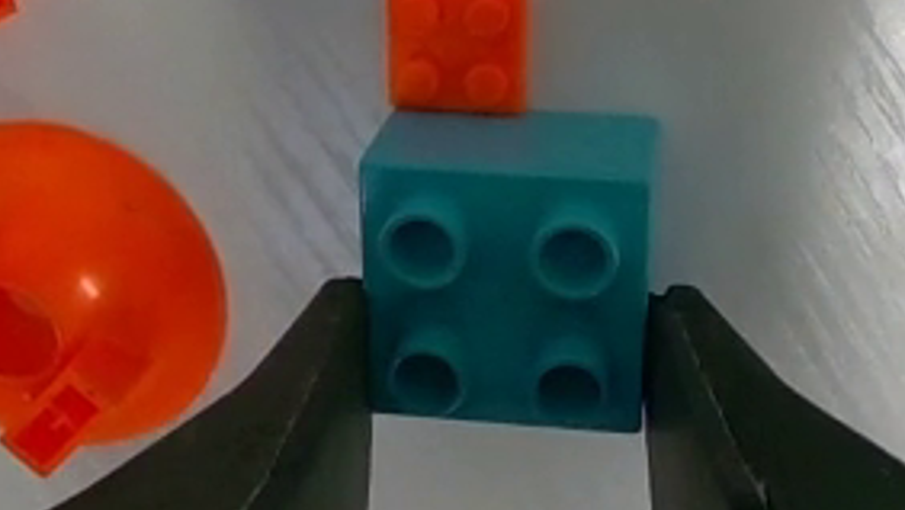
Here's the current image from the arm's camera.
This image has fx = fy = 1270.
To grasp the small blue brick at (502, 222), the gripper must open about 3.1 centimeters.
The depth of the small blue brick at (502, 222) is 13.6 centimeters.
